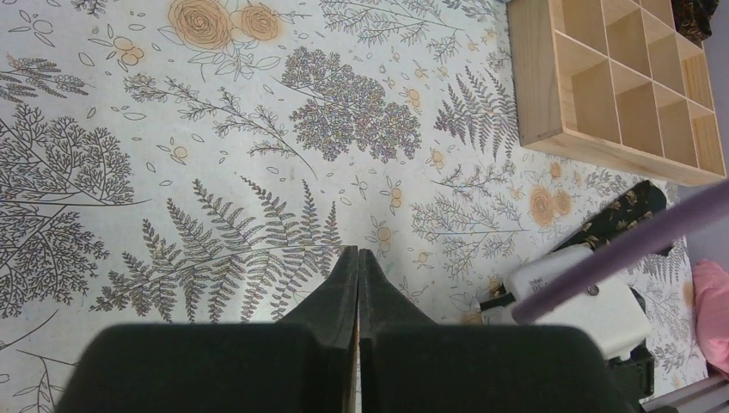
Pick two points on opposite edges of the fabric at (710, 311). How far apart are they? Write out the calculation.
True span ~ 15.2 cm
Opposite edges: (710, 261), (710, 362)
Apparent span = 362 - 261 = 101 px
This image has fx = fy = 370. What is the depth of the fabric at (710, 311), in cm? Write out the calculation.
Depth = focal length * true span / apparent span = 370 * 15.2 / 101 = 55.7 cm
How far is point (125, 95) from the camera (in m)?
0.22
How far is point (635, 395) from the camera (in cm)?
23.3
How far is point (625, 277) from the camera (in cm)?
47.6
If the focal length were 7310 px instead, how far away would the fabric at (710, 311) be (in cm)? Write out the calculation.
Depth = focal length * true span / apparent span = 7310 * 15.2 / 101 = 1100.1 cm
